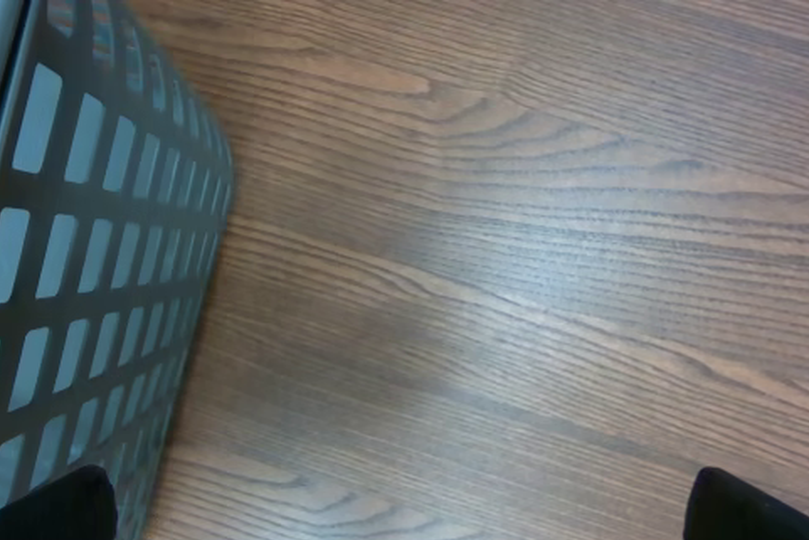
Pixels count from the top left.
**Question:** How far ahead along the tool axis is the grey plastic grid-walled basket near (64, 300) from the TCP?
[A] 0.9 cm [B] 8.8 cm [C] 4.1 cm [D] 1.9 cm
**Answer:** [B]

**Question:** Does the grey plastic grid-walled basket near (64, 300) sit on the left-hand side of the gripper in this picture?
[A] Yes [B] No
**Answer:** [A]

